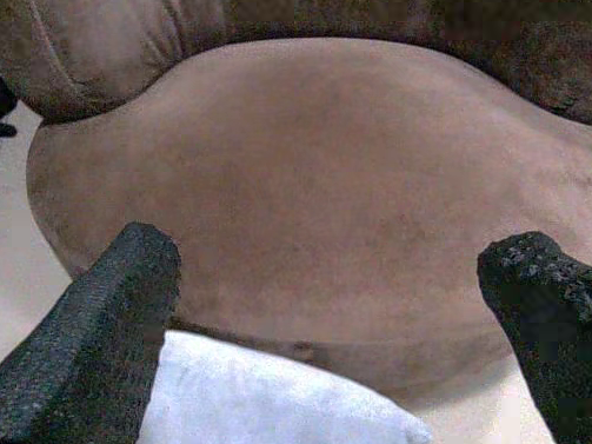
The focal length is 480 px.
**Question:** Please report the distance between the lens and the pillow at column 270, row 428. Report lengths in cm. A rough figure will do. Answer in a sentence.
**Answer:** The z-distance from the camera to the pillow at column 270, row 428 is 38 cm.

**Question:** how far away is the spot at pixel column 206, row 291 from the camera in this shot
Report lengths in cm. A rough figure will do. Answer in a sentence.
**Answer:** The spot at pixel column 206, row 291 has a depth from the camera of 46 cm.

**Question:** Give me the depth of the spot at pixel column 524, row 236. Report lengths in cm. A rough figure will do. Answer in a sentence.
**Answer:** The depth of the spot at pixel column 524, row 236 is 10 cm.

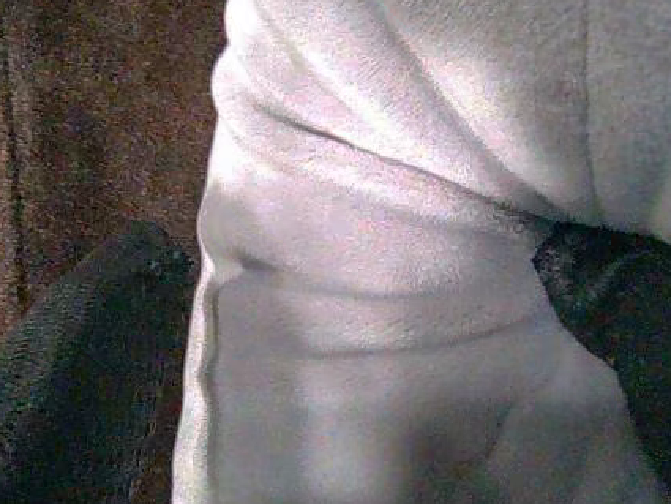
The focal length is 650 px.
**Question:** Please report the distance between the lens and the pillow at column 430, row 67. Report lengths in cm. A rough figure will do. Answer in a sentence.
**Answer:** The z-distance from the camera to the pillow at column 430, row 67 is 8 cm.

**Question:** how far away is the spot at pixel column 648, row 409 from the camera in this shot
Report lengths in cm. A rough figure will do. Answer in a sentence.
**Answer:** The spot at pixel column 648, row 409 has a depth from the camera of 9 cm.

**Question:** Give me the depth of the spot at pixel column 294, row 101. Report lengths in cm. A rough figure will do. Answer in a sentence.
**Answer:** The depth of the spot at pixel column 294, row 101 is 10 cm.

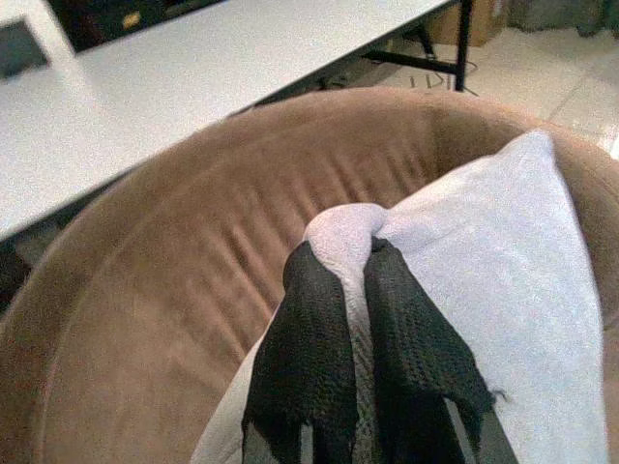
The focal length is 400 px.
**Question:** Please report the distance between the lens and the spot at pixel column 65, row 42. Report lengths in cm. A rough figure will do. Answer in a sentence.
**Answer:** The z-distance from the camera to the spot at pixel column 65, row 42 is 111 cm.

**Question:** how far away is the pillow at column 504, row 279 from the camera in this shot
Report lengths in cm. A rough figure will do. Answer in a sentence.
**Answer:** The pillow at column 504, row 279 has a depth from the camera of 12 cm.

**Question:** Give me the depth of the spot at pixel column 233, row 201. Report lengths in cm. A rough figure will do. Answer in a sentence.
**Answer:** The depth of the spot at pixel column 233, row 201 is 51 cm.

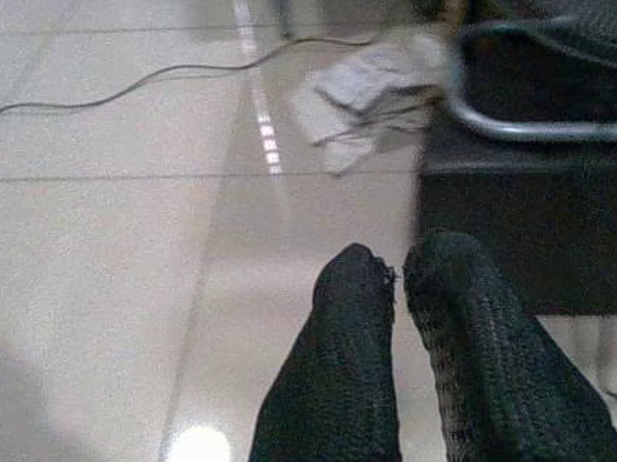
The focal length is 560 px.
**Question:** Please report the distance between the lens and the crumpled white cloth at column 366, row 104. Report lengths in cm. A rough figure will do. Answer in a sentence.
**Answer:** The z-distance from the camera to the crumpled white cloth at column 366, row 104 is 111 cm.

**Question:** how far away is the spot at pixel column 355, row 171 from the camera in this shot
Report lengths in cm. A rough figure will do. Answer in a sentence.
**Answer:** The spot at pixel column 355, row 171 has a depth from the camera of 111 cm.

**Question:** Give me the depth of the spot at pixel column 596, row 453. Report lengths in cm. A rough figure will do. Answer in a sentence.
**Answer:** The depth of the spot at pixel column 596, row 453 is 6 cm.

